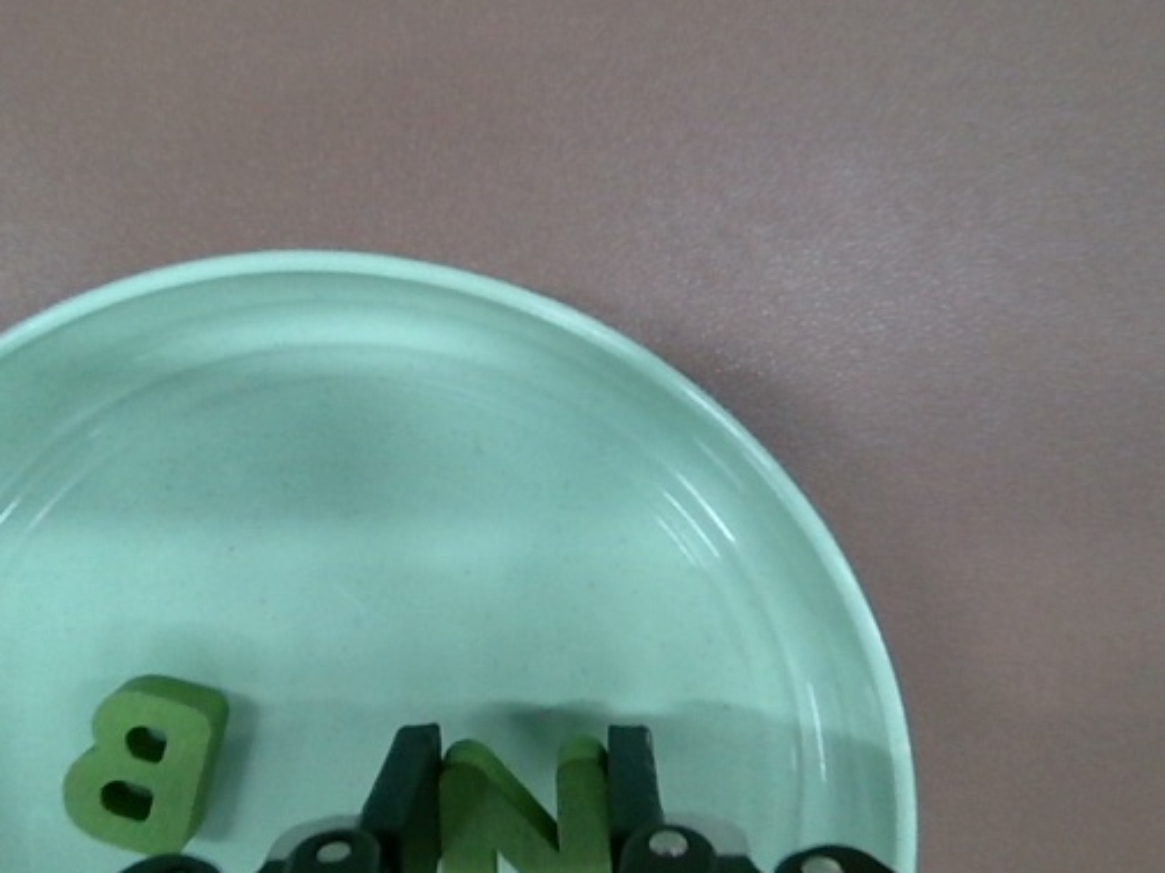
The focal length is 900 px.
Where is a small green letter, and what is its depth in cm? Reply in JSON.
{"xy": [137, 791], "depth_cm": 17.2}
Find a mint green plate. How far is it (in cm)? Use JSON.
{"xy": [357, 493], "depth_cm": 16.6}
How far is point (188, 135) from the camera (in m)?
0.16
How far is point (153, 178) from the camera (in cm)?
16.4
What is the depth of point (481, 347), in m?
0.15
